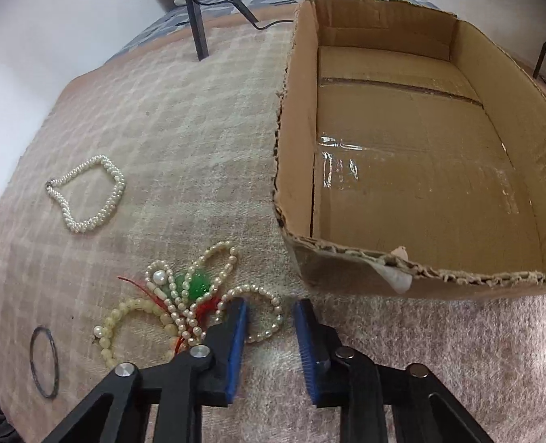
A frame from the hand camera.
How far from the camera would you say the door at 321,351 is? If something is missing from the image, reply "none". none
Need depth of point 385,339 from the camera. 99 millimeters.
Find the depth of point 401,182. 125 millimeters.
